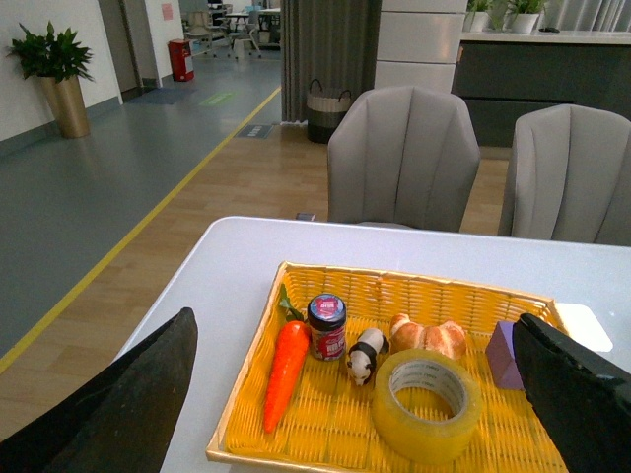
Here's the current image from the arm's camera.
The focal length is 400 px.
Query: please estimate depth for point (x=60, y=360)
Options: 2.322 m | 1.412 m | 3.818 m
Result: 1.412 m
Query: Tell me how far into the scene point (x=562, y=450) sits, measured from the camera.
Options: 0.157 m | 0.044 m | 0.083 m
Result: 0.083 m
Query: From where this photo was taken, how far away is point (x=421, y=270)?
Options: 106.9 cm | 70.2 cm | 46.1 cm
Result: 70.2 cm
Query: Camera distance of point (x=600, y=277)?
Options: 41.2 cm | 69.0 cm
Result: 69.0 cm
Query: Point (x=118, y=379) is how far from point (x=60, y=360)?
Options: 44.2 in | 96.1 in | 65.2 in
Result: 65.2 in
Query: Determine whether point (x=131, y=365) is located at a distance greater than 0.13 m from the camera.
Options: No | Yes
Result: No
